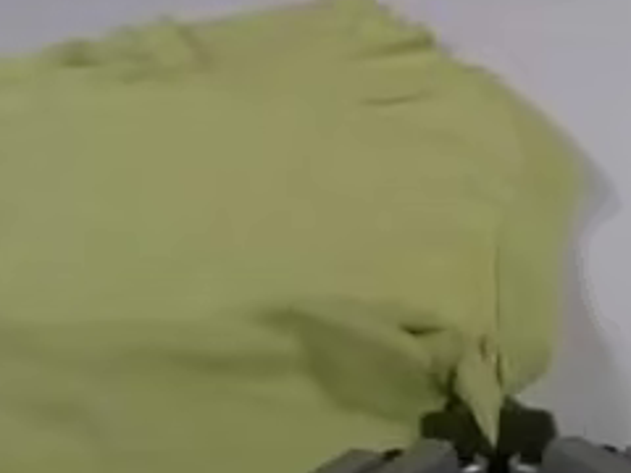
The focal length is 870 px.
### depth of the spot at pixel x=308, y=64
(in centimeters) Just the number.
45.9

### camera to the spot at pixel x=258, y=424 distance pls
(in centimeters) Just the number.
25.6

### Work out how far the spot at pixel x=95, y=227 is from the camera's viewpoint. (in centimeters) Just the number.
35.4

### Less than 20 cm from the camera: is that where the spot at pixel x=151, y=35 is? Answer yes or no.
No.

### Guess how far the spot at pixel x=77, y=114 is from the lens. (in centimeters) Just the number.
43.8

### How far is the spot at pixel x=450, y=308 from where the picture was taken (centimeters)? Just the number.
28.2

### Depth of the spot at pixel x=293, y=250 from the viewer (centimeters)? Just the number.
32.5

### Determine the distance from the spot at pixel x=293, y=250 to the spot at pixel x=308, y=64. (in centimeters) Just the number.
16.4

